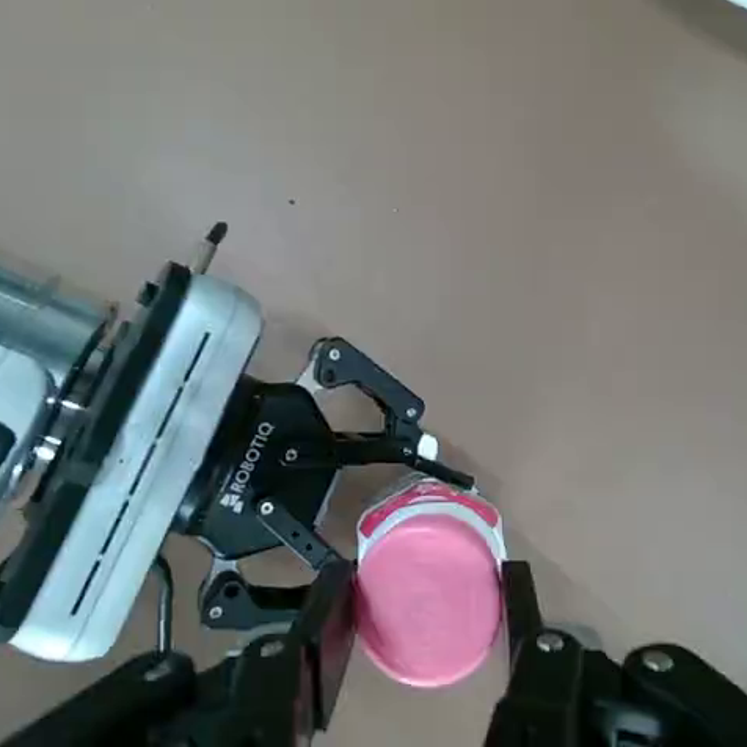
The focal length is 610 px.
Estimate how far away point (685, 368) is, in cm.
37.6
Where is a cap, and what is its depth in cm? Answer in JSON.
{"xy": [426, 597], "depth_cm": 15.0}
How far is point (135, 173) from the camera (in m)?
0.40
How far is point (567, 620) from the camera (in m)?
0.36
